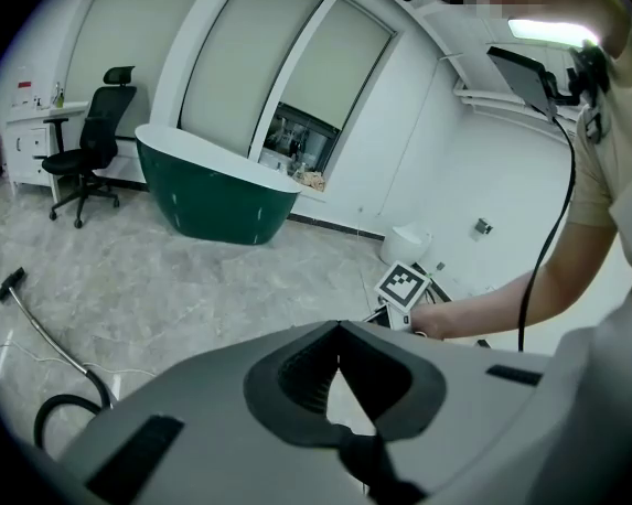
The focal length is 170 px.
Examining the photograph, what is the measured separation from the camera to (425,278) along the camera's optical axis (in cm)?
22.1

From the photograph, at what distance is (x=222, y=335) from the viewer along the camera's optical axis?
0.72m

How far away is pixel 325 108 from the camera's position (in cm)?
137.1

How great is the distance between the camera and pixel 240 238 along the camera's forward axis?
1.22 m

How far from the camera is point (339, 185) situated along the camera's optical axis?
5.950ft

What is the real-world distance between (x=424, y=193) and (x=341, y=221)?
133.3 cm

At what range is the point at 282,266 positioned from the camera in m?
1.27

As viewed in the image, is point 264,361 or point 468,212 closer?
point 264,361

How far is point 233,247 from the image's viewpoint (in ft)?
3.97

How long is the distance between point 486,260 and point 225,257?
254.7cm

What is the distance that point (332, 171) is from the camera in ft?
5.53

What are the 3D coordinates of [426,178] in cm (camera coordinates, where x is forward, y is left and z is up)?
(197.2, -158.4, 107.7)

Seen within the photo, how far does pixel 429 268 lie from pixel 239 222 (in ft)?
7.40

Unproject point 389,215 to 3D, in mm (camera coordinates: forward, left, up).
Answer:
(2268, -1083, 542)

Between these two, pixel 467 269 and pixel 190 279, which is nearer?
pixel 190 279

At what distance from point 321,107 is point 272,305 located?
1.85m

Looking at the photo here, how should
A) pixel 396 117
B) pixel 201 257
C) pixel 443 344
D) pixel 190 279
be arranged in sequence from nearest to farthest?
pixel 443 344 < pixel 190 279 < pixel 201 257 < pixel 396 117

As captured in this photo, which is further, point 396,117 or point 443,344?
point 396,117

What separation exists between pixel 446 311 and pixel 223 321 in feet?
3.01

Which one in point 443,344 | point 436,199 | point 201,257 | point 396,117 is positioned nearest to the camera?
point 443,344

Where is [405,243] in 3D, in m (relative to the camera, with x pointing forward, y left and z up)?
(1.742, -1.018, 0.099)

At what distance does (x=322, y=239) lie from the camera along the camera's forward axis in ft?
6.05

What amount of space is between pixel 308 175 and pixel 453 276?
212.0cm
